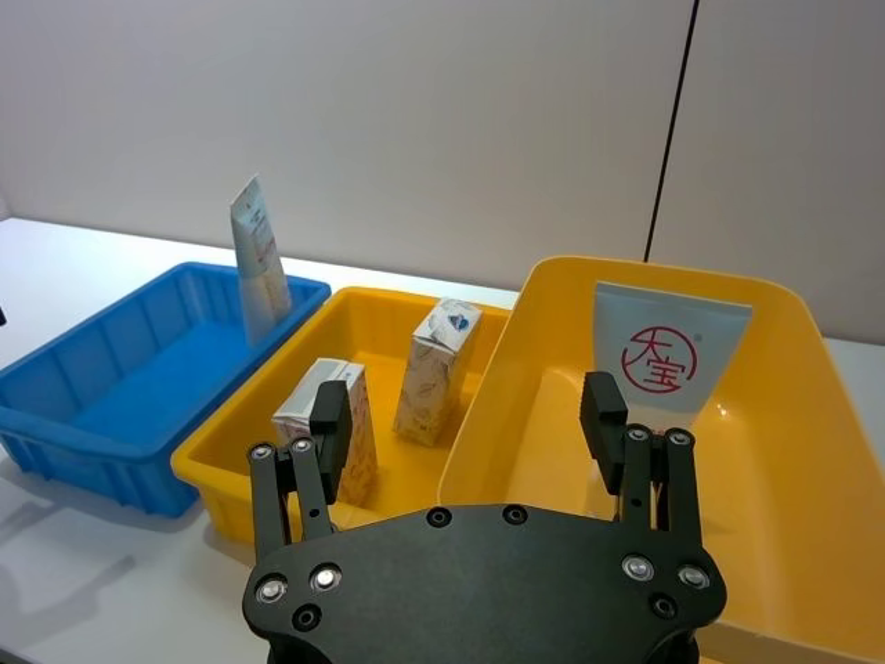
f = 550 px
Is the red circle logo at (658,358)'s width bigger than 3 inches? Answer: No.
